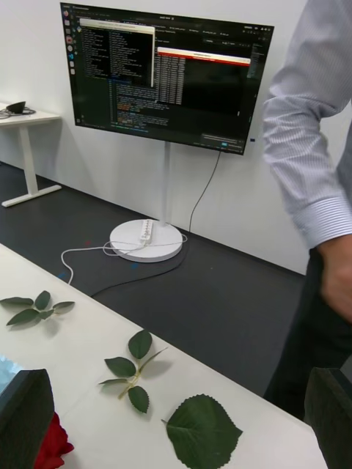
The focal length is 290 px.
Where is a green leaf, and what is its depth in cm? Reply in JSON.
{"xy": [199, 432], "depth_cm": 38.8}
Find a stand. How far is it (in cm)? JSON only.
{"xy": [165, 242], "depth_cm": 212.7}
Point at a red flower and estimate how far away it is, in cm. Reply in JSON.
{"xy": [50, 453], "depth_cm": 32.8}
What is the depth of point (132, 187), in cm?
242.0
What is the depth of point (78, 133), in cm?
243.5
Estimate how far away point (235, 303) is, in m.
1.71
